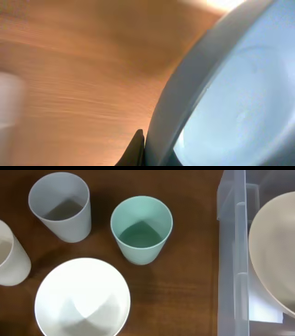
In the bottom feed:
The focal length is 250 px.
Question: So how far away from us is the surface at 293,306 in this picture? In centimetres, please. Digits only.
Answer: 34.0

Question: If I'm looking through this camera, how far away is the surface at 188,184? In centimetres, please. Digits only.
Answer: 45.2

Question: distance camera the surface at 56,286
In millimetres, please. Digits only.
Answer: 336

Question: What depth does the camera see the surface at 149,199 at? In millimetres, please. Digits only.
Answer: 333

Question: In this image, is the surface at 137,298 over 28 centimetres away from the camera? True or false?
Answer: True

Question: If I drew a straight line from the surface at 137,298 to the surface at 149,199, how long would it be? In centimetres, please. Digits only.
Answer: 14.3

